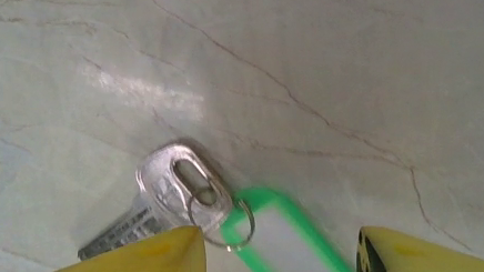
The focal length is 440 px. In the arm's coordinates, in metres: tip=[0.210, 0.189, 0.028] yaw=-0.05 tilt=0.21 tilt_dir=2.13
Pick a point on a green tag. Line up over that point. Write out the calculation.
Green tag: pixel (290, 255)
Where the gripper would land: (288, 204)
Offset right in the picture ~ 0.001 m
Offset up in the picture ~ -0.016 m
Picture right, in the arm's axes = (cos(yaw), sin(yaw)) = (cos(-0.05), sin(-0.05)) = (0.999, -0.050)
Picture up, in the arm's axes = (-sin(yaw), cos(yaw)) = (0.050, 0.999)
Move = offset right * picture right + offset up * picture up = 0.001 * (0.999, -0.050) + (-0.016) * (0.050, 0.999) = (0.000, -0.016) m
Goal = tip + move = (0.210, 0.189) + (0.000, -0.016) = (0.210, 0.173) m
Length of the move = sqrt(0.000**2 + (-0.016)**2) = 0.016 m
Lined up to begin with (within 0.02 m)? 0.016 < 0.02, so yes
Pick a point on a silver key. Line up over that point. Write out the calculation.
Silver key: pixel (173, 189)
Where the gripper would land: (288, 204)
Offset right in the picture ~ -0.029 m
Offset up in the picture ~ 0.003 m
Picture right, in the arm's axes = (cos(yaw), sin(yaw)) = (cos(-0.05), sin(-0.05)) = (0.999, -0.050)
Picture up, in the arm's axes = (-sin(yaw), cos(yaw)) = (0.050, 0.999)
Move = offset right * picture right + offset up * picture up = -0.029 * (0.999, -0.050) + 0.003 * (0.050, 0.999) = (-0.029, 0.004) m
Goal = tip + move = (0.210, 0.189) + (-0.029, 0.004) = (0.181, 0.193) m
Length of the move = sqrt((-0.029)**2 + 0.004**2) = 0.029 m
Lined up to begin with (within 0.02 m)? 0.029 >= 0.02, so no
